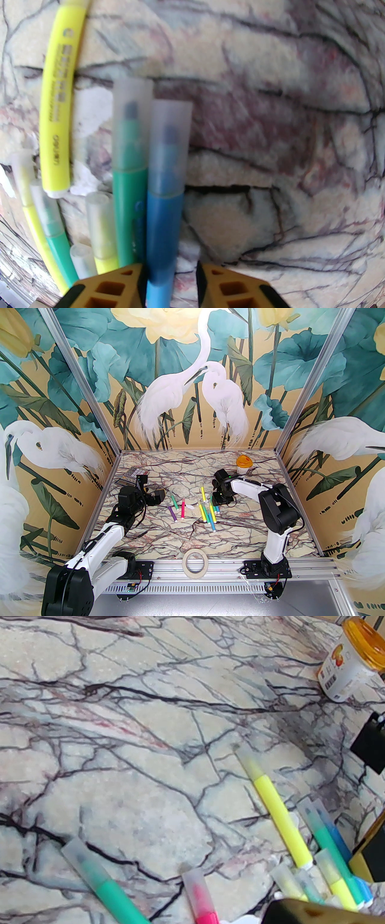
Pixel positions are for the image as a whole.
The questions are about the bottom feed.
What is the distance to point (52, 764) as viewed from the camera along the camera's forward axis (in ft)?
0.908

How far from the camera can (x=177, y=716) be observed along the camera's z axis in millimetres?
369

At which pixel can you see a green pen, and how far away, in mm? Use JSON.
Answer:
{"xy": [135, 921], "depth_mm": 235}

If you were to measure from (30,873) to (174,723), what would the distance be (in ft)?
0.631

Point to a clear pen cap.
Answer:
(79, 855)

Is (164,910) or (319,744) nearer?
(164,910)

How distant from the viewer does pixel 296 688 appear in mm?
516

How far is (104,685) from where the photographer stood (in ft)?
1.130

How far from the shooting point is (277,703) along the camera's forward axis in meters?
0.470

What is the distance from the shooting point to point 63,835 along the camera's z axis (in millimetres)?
253

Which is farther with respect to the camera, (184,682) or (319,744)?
(319,744)

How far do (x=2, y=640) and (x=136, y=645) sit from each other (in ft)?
0.469

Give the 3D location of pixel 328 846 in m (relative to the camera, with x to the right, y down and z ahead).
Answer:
(0.139, 0.077, 0.365)

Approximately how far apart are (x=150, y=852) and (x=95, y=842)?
4.2 centimetres

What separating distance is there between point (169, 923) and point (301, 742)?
0.277 m

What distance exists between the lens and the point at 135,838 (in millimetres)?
280

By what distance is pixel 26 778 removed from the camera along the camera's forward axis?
26.0 cm

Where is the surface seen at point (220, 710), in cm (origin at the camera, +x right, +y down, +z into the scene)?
(3.0, -6.0, 40.5)

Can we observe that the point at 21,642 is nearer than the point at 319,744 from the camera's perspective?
Yes
